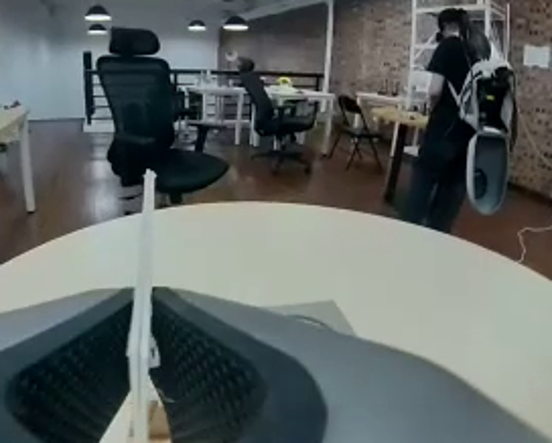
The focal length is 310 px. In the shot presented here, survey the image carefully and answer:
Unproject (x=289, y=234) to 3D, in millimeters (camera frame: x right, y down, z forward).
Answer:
(25, 25, 626)

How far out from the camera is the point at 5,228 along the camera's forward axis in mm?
1445

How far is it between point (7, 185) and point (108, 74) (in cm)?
161.6

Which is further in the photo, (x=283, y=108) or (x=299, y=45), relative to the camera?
(x=299, y=45)

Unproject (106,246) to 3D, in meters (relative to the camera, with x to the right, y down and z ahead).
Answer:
(-0.268, 0.053, 0.459)

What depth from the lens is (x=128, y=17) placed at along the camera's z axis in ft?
13.71

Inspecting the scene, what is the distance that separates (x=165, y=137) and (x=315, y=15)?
5072 millimetres

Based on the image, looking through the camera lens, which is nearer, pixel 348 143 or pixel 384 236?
pixel 384 236

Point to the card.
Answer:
(143, 236)

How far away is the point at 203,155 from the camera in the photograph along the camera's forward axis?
1716 mm

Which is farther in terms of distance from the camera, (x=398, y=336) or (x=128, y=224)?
(x=128, y=224)

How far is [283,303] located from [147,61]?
5.102ft

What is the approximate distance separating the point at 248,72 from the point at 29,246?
2.67 metres

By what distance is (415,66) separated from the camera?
3.76 m

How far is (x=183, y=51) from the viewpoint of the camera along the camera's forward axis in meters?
4.97

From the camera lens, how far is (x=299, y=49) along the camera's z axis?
5812 mm

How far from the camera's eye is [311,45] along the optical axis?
5520 millimetres

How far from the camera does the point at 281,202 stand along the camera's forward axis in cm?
258.7
